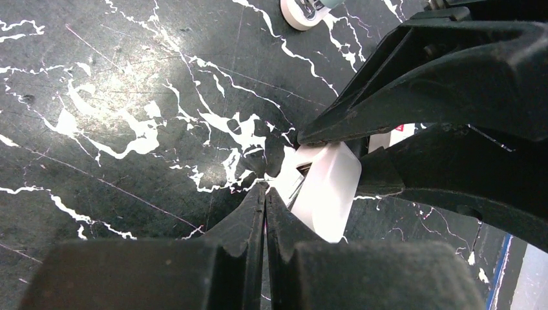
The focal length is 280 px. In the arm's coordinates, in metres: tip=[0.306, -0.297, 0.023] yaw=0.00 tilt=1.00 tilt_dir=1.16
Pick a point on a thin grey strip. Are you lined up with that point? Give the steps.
Thin grey strip: pixel (295, 194)
Going straight down, the gripper lands at: (255, 189)
Gap right in the image: about 0.012 m
Gap up in the image: about -0.001 m
Image right, in the arm's axes = (cos(yaw), sin(yaw)) = (cos(0.00), sin(0.00)) = (1.000, 0.000)
Image up, in the arm's axes = (-sin(yaw), cos(yaw)) = (0.000, 1.000)
Move = gap right * image right + gap up * image up = 0.012 * (1.000, 0.000) + (-0.001) * (0.000, 1.000) = (0.012, -0.001) m
Goal = tip + move = (0.306, -0.297) + (0.012, -0.001) = (0.318, -0.298) m
Distance to move = sqrt(0.012^2 + (-0.001)^2) = 0.012 m
Lined up (within 0.02 m)? 0.012 < 0.02, so yes
